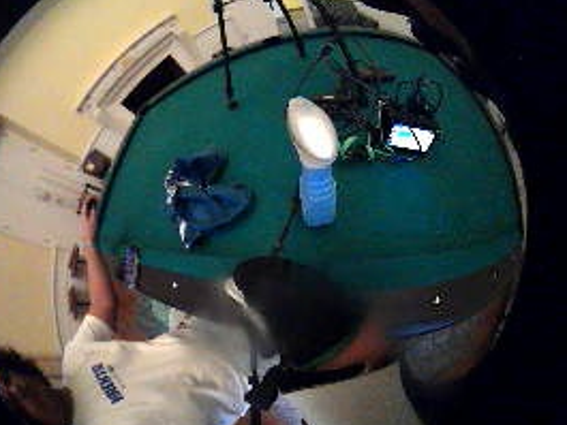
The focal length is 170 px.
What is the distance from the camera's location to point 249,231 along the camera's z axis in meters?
0.400

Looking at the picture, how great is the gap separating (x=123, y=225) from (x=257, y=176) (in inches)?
28.01

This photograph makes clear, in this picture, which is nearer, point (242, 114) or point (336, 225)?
point (336, 225)

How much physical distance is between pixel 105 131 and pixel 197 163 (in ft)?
8.800

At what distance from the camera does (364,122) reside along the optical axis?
41.9 centimetres

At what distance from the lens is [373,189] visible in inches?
14.53

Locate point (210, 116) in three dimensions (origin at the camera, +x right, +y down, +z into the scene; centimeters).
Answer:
(-29.0, -42.2, 60.3)

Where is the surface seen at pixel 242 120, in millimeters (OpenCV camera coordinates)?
(-132, -334, 539)

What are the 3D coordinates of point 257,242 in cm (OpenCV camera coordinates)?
(-5.9, 7.1, 38.7)

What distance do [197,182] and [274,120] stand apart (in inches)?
12.40

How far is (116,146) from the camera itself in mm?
1585

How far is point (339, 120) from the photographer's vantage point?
1.447 feet

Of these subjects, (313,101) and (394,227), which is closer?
(394,227)

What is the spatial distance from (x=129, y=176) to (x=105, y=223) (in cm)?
33.6

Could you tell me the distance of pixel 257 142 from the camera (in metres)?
0.488

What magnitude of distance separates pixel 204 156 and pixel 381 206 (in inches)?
18.09

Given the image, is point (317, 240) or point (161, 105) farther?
point (161, 105)

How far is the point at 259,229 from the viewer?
396mm

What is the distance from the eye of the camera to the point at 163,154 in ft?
2.013

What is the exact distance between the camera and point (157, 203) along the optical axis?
51.7 cm

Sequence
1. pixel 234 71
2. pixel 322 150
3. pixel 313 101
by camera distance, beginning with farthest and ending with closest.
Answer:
pixel 234 71 → pixel 313 101 → pixel 322 150

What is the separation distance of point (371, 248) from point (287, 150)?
321 mm

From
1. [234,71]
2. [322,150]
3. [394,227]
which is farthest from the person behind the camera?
[234,71]
